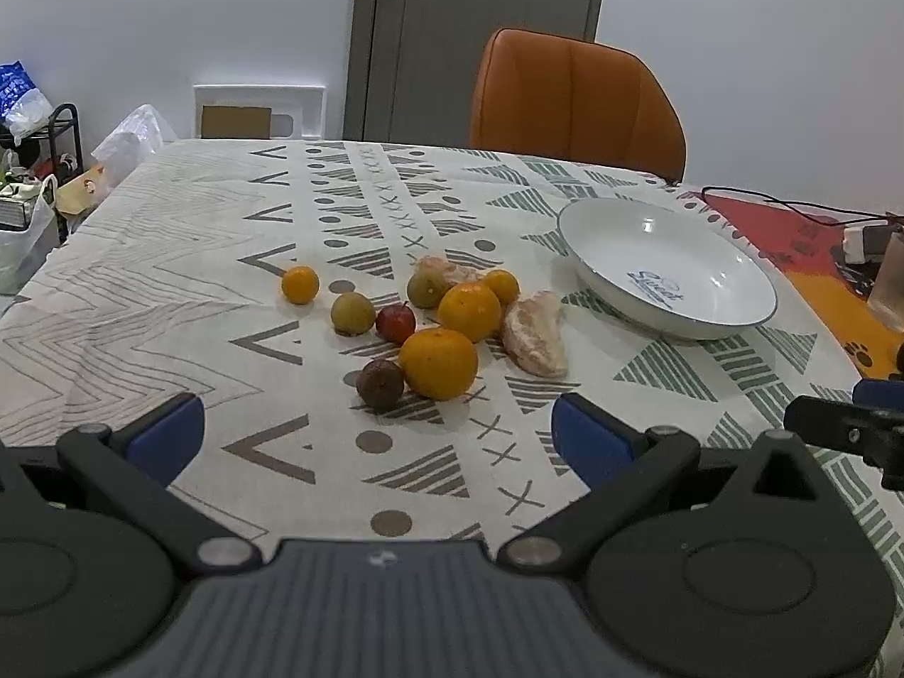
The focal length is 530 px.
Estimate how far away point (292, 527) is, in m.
0.208
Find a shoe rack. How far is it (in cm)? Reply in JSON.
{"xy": [9, 160], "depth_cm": 152.5}
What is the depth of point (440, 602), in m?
0.051
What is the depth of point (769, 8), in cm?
88.9
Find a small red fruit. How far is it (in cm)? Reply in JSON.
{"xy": [395, 321], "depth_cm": 32.3}
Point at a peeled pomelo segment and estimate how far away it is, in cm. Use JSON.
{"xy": [535, 331], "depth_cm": 32.2}
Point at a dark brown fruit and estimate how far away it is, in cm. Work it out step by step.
Position in the image: (380, 383)
Edges: (369, 362), (393, 409)
Size in the image = √((393 - 369)² + (409 - 362)²) = 53 px
True size ≈ 2.8 cm
Distance from the camera = focal length · true size / size in the image = 530 · 2.8 / 53 = 28.0 cm
